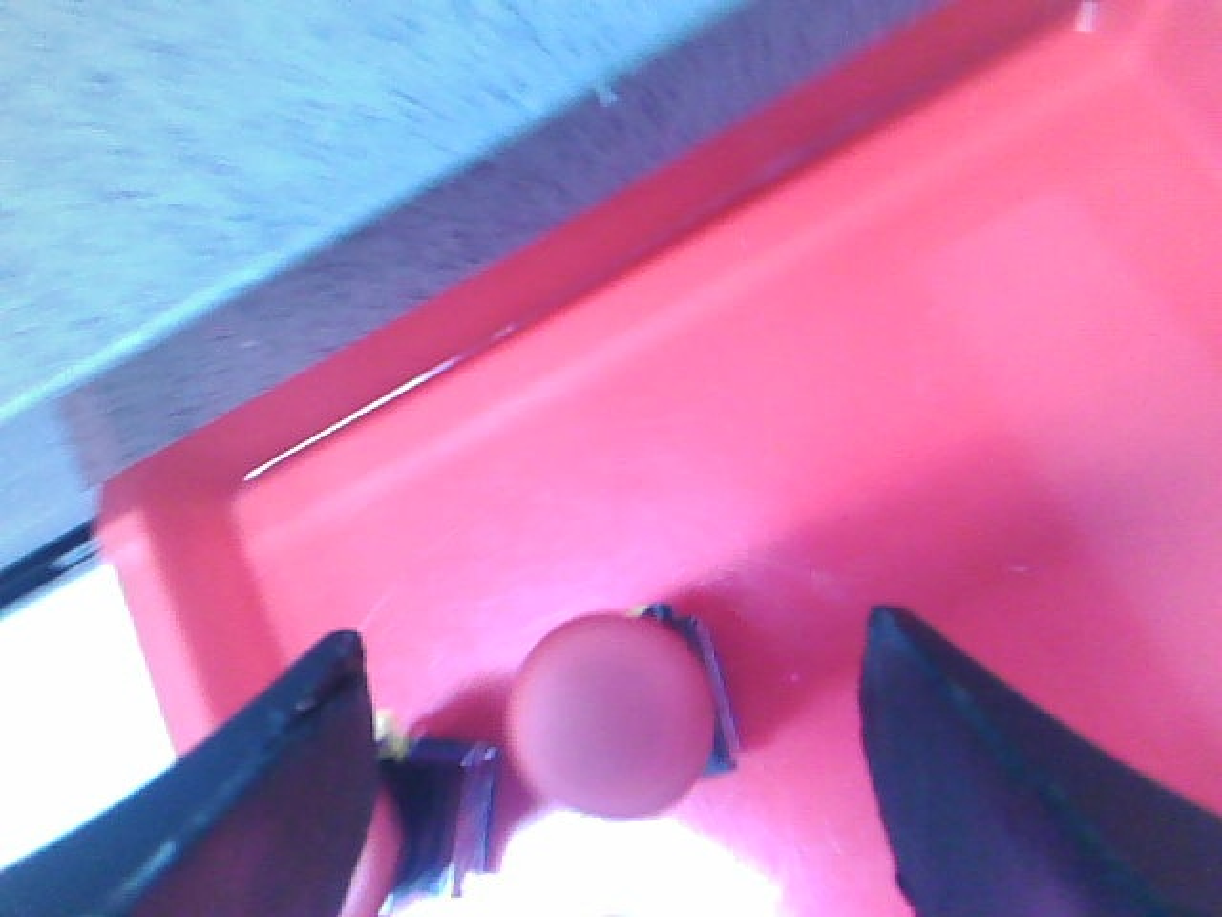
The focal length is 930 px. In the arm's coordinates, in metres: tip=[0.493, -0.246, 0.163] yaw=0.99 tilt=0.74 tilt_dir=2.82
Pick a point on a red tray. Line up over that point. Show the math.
Red tray: pixel (919, 383)
Where the gripper would land: (691, 718)
Gap right in the image: about 0.055 m
Gap up in the image: about 0.088 m
Image right, in the arm's axes = (cos(yaw), sin(yaw)) = (cos(0.99), sin(0.99)) = (0.549, 0.836)
Image up, in the arm's axes = (-sin(yaw), cos(yaw)) = (-0.836, 0.549)
Move = gap right * image right + gap up * image up = 0.055 * (0.549, 0.836) + 0.088 * (-0.836, 0.549) = (-0.043, 0.094) m
Target = tip + move = (0.493, -0.246) + (-0.043, 0.094) = (0.450, -0.152) m
Distance to move = sqrt((-0.043)^2 + 0.094^2) = 0.103 m
Lined up before the move (within 0.02 m)? 0.103 >= 0.02, so no
